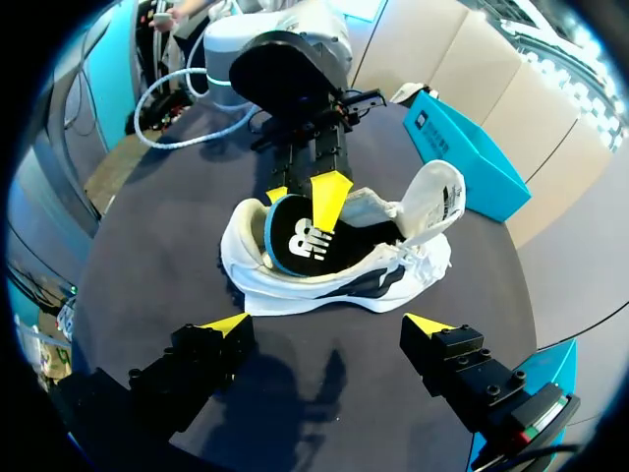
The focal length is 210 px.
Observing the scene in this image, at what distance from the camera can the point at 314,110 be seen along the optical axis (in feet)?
0.48

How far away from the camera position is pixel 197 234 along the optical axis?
0.758 feet

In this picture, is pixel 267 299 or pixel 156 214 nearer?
pixel 267 299

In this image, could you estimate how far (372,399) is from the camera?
7.27 inches

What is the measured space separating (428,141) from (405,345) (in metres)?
0.53

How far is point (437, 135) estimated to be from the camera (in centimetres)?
41.3

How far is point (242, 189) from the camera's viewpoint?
0.28 metres

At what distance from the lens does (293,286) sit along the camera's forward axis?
0.15 meters

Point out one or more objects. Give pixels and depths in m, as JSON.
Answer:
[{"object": "insole", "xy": [307, 241], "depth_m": 0.144}]

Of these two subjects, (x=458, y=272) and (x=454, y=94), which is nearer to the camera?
(x=458, y=272)

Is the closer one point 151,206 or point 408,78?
point 151,206

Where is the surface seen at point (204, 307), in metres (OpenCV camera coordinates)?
(-0.137, 0.073, 0.193)

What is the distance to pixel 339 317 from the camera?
0.23m

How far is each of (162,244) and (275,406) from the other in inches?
9.44

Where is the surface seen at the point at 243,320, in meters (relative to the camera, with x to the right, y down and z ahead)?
(-0.043, 0.040, 0.094)

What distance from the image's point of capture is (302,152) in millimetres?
179

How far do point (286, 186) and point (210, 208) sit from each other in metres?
0.16

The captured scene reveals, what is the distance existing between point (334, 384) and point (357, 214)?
0.18 m
